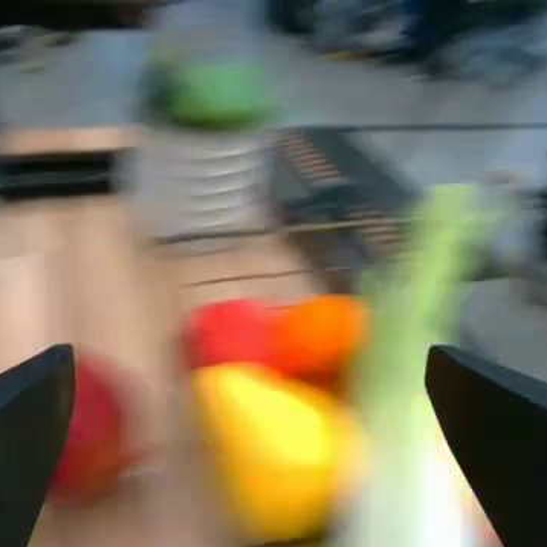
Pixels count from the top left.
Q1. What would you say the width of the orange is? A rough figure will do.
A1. 5 centimetres

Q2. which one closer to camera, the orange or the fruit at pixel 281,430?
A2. the fruit

